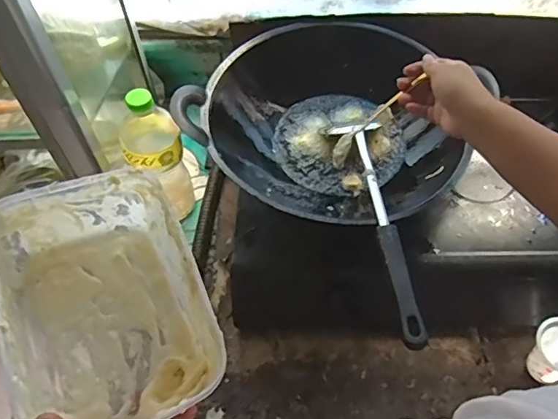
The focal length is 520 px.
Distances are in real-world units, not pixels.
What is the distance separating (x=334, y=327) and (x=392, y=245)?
0.570 feet

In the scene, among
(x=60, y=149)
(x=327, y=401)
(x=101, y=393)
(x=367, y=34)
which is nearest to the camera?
(x=101, y=393)

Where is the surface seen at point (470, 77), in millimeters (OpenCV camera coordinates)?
(206, -141, 523)

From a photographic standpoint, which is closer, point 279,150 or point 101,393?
point 101,393

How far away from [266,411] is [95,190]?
374 mm

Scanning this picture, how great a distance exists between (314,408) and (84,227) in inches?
14.60

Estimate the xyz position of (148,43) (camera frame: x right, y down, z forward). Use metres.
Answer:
(-0.216, -0.280, 0.871)

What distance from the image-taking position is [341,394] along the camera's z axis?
0.680 meters

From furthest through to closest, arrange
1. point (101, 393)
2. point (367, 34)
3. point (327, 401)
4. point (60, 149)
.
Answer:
1. point (367, 34)
2. point (327, 401)
3. point (60, 149)
4. point (101, 393)

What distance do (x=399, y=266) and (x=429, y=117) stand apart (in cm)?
19.3

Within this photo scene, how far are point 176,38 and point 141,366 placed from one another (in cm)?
58.7

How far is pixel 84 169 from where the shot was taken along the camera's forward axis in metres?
0.637

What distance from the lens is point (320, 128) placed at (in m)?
0.754

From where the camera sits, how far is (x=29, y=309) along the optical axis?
456mm

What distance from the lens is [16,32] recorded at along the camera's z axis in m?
0.474

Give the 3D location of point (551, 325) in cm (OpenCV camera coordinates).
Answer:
(34.5, 14.6, 63.4)

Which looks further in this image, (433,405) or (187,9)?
(187,9)

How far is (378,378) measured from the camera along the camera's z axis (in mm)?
686

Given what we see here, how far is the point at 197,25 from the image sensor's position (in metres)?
0.836

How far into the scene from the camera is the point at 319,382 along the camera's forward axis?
0.687m

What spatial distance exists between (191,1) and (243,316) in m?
0.484

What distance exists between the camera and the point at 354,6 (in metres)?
0.793

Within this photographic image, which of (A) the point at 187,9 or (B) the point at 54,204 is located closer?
(B) the point at 54,204
